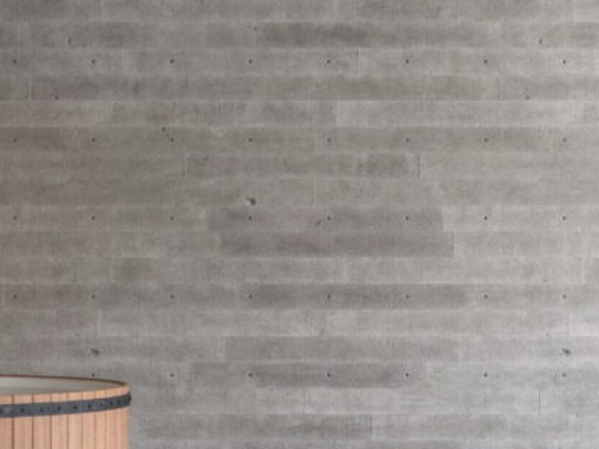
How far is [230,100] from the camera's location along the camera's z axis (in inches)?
243

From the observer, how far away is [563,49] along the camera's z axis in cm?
638

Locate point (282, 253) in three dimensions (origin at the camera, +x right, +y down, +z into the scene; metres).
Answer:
(-0.09, 0.14, 6.19)

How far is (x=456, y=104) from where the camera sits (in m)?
6.30

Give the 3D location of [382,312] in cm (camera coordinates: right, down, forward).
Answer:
(40, 43, 624)

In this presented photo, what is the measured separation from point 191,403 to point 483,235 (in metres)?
1.63

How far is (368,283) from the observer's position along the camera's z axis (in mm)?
6231

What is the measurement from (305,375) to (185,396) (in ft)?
1.94

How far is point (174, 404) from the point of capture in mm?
6094

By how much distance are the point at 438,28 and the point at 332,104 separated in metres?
0.64

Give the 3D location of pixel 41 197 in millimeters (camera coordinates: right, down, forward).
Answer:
(-1249, -129, 6046)

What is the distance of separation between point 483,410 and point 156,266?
173 cm

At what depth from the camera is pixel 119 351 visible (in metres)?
6.09

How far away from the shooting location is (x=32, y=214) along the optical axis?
238 inches

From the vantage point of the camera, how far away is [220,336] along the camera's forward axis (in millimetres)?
6135

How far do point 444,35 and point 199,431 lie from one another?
7.44ft

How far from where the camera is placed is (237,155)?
20.3 ft

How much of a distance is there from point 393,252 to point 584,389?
3.70ft
